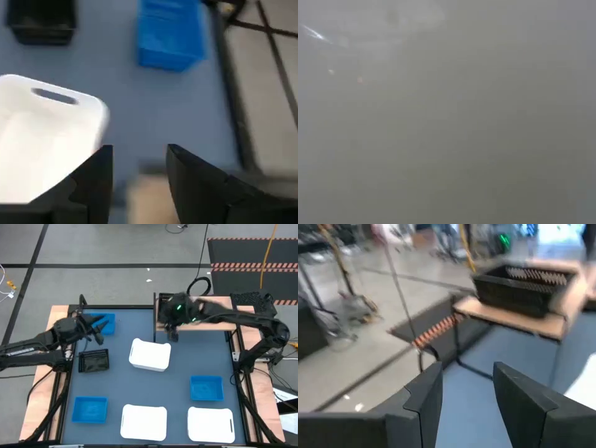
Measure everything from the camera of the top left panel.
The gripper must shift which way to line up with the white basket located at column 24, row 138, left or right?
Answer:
Left for the white basket located at column 24, row 138.
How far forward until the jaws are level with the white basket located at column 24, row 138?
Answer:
213 mm forward.
